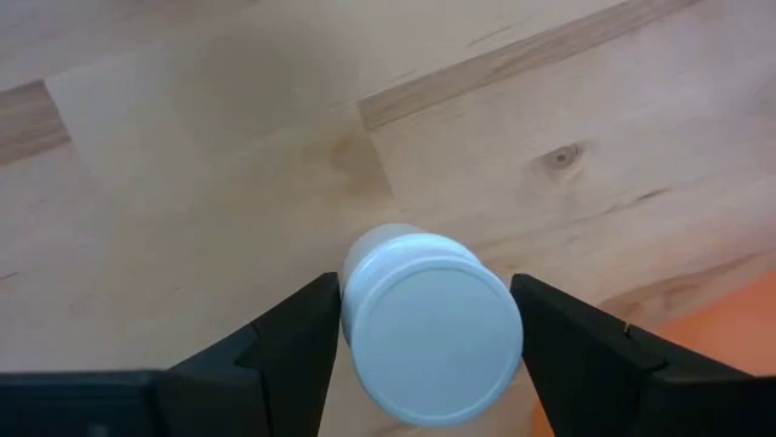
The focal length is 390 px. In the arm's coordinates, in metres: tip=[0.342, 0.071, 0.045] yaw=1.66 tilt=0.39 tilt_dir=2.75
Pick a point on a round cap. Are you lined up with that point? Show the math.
Round cap: at (363, 291)
Where the gripper would land: (427, 290)
Offset right in the picture ≈ -0.021 m
Offset up in the picture ≈ 0.005 m
Picture right, in the arm's axes = (cos(yaw), sin(yaw)) = (cos(1.66), sin(1.66)) = (-0.089, 0.996)
Picture up, in the arm's axes = (-sin(yaw), cos(yaw)) = (-0.996, -0.089)
Move = offset right × picture right + offset up × picture up = -0.021 × (-0.089, 0.996) + 0.005 × (-0.996, -0.089) = (-0.003, -0.021) m
Goal = tip + move = (0.342, 0.071) + (-0.003, -0.021) = (0.339, 0.050) m
Distance to move = √((-0.003)² + (-0.021)²) = 0.021 m
Lined up (within 0.02 m)? 0.021 ≥ 0.02, so no
